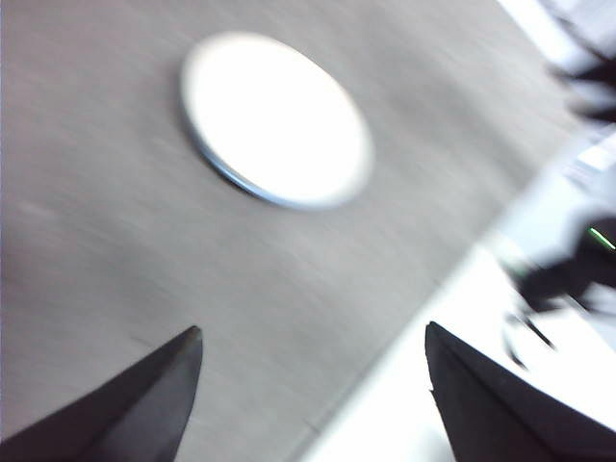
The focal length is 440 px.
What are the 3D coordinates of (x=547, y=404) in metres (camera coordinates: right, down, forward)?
(0.042, 0.031, 0.079)

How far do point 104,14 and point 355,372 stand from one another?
443mm

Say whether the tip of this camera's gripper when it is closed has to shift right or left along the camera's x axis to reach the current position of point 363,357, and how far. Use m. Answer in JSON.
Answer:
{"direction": "right", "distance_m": 0.046}

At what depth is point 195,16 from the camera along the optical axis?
20.12 inches

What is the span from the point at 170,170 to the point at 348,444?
296 millimetres

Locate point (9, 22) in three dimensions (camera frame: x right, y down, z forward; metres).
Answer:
(-0.287, -0.196, 0.407)

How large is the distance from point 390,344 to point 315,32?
16.57 inches

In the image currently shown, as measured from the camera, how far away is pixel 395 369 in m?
0.435

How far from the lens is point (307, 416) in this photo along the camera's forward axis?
377mm

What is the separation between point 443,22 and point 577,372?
1.912ft

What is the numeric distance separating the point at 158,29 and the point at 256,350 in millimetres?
360

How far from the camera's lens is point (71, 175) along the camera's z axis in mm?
370

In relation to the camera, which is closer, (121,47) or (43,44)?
(43,44)

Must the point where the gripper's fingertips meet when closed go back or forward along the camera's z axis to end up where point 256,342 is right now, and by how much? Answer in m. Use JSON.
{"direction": "forward", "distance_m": 0.260}

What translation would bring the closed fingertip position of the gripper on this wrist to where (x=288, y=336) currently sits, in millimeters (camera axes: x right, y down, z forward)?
(-26, 66, 275)

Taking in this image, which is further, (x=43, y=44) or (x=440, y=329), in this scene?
(x=43, y=44)

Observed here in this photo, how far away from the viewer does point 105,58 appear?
43.5cm

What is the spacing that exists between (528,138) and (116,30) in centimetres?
62.0

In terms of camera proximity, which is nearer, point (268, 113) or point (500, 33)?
point (268, 113)

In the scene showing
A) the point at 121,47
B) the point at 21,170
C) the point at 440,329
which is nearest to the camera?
the point at 440,329

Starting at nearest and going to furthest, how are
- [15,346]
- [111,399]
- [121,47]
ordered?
1. [111,399]
2. [15,346]
3. [121,47]

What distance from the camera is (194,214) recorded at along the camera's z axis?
40.7 cm

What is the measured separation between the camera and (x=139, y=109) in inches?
16.81

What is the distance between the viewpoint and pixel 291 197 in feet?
1.520

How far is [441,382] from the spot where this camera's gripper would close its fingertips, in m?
0.035

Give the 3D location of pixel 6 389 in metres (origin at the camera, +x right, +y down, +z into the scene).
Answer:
(-0.207, 0.106, 0.292)

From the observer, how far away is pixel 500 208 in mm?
614
